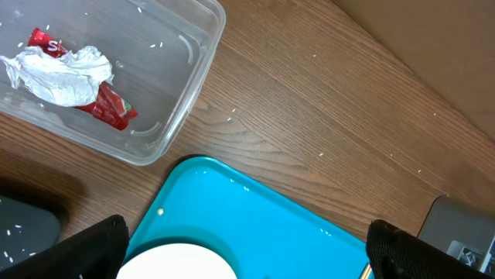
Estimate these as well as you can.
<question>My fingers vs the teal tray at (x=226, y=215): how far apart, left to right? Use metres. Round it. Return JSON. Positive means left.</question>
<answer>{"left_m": 0.03}</answer>
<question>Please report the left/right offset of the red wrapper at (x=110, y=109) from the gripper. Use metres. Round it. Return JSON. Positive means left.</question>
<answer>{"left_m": 0.16}</answer>
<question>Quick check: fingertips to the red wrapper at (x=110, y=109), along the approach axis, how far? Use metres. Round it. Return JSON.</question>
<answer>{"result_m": 0.21}</answer>
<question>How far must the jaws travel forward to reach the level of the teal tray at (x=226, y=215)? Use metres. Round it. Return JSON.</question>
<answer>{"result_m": 0.21}</answer>
